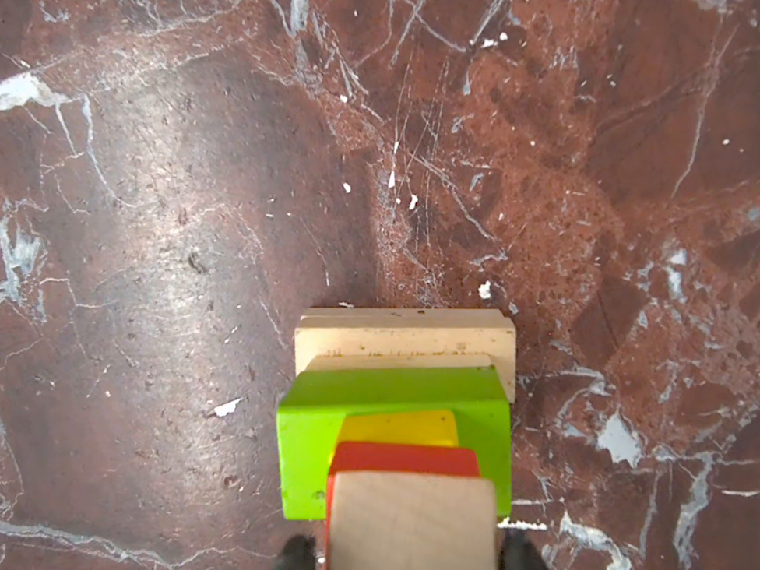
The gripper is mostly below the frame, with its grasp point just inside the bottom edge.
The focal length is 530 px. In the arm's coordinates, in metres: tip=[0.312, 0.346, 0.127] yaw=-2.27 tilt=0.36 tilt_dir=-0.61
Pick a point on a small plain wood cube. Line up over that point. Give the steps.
Small plain wood cube: pixel (413, 529)
Going straight down, the gripper lands at: (394, 559)
Offset right in the image ~ 0.003 m
Offset up in the image ~ 0.007 m
Image right, in the arm's axes = (cos(yaw), sin(yaw)) = (cos(-2.27), sin(-2.27)) = (-0.644, -0.765)
Image up, in the arm's axes = (-sin(yaw), cos(yaw)) = (0.765, -0.644)
Move = offset right * image right + offset up * image up = 0.003 * (-0.644, -0.765) + 0.007 * (0.765, -0.644) = (0.003, -0.007) m
Target = tip + move = (0.312, 0.346) + (0.003, -0.007) = (0.315, 0.339) m
Distance to move = sqrt(0.003**2 + (-0.007)**2) = 0.008 m
Already lined up (within 0.02 m)? 0.008 < 0.02, so yes
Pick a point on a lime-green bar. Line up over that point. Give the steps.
Lime-green bar: pixel (329, 393)
Going straight down, the gripper lands at: (394, 559)
Offset right in the image ~ -0.020 m
Offset up in the image ~ 0.010 m
Image right, in the arm's axes = (cos(yaw), sin(yaw)) = (cos(-2.27), sin(-2.27)) = (-0.644, -0.765)
Image up, in the arm's axes = (-sin(yaw), cos(yaw)) = (0.765, -0.644)
Move = offset right * image right + offset up * image up = -0.020 * (-0.644, -0.765) + 0.010 * (0.765, -0.644) = (0.021, 0.009) m
Target = tip + move = (0.312, 0.346) + (0.021, 0.009) = (0.333, 0.355) m
Distance to move = sqrt(0.021**2 + 0.009**2) = 0.023 m
Already lined up (within 0.02 m)? 0.023 >= 0.02, so no
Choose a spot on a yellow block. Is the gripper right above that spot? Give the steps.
Yellow block: pixel (423, 428)
Going straight down, the gripper lands at: (394, 559)
Offset right in the image ~ 0.006 m
Offset up in the image ~ 0.009 m
Image right, in the arm's axes = (cos(yaw), sin(yaw)) = (cos(-2.27), sin(-2.27)) = (-0.644, -0.765)
Image up, in the arm's axes = (-sin(yaw), cos(yaw)) = (0.765, -0.644)
Move = offset right * image right + offset up * image up = 0.006 * (-0.644, -0.765) + 0.009 * (0.765, -0.644) = (0.003, -0.010) m
Target = tip + move = (0.312, 0.346) + (0.003, -0.010) = (0.315, 0.336) m
Distance to move = sqrt(0.003**2 + (-0.010)**2) = 0.010 m
Lined up (within 0.02 m)? 0.010 < 0.02, so yes
